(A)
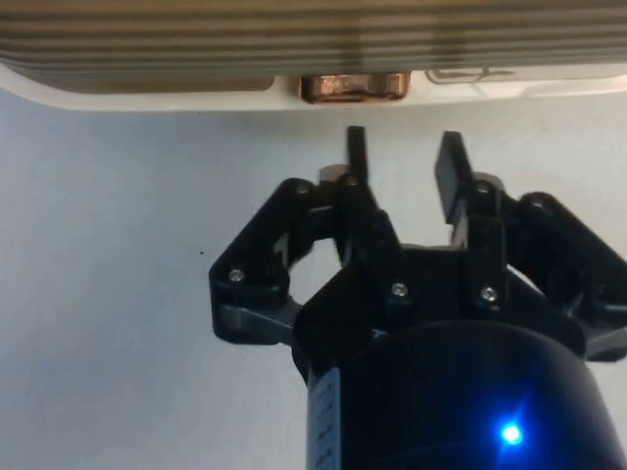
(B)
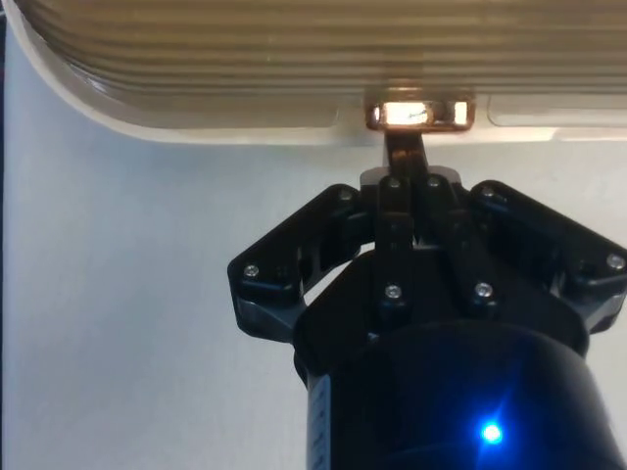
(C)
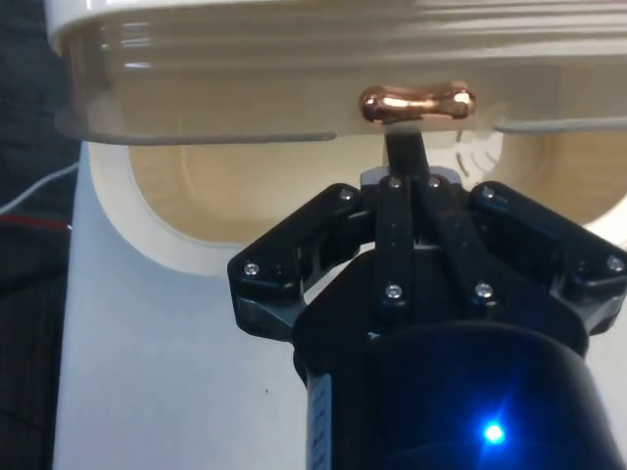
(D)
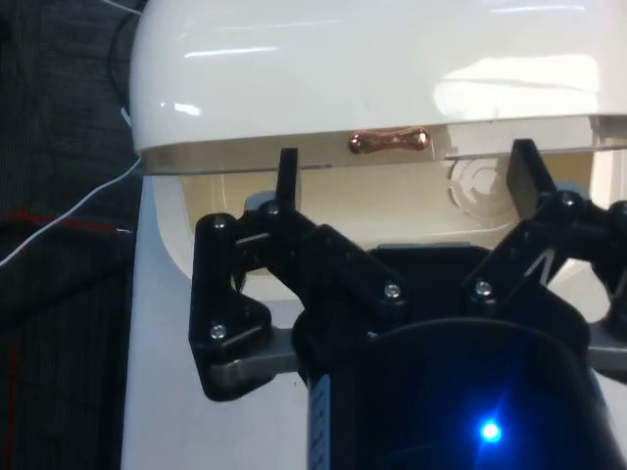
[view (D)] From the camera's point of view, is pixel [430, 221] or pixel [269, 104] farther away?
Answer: Pixel [430, 221]
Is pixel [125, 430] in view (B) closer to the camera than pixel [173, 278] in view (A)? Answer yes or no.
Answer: No
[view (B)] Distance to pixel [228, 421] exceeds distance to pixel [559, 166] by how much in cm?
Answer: ~7.5 cm
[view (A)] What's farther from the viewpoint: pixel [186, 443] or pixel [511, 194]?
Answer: Pixel [186, 443]
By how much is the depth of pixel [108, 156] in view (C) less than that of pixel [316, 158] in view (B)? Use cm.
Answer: 8.6 cm
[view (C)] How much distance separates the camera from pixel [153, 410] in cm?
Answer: ~52.0 cm
